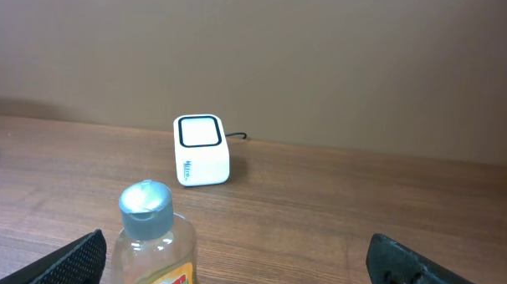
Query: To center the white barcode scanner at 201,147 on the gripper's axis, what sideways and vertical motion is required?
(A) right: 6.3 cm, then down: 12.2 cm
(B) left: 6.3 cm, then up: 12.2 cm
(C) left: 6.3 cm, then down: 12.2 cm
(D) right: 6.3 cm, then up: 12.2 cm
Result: C
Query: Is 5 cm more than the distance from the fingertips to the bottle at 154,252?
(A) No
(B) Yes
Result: A
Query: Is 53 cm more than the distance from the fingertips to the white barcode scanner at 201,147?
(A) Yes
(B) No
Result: A
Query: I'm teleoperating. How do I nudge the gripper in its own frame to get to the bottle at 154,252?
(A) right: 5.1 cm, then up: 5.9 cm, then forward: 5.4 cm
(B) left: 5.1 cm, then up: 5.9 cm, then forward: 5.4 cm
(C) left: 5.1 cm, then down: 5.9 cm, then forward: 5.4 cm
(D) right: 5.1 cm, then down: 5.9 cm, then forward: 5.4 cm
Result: C
